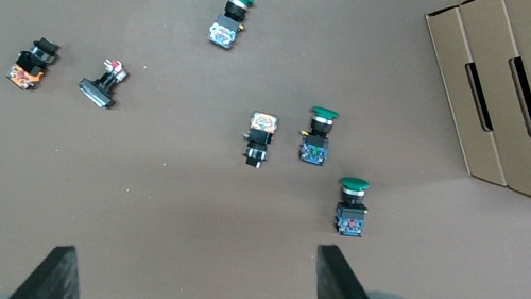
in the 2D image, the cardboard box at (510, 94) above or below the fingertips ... above
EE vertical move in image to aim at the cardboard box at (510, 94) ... up
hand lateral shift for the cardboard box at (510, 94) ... right by 32.7 cm
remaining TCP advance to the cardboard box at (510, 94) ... 28.7 cm
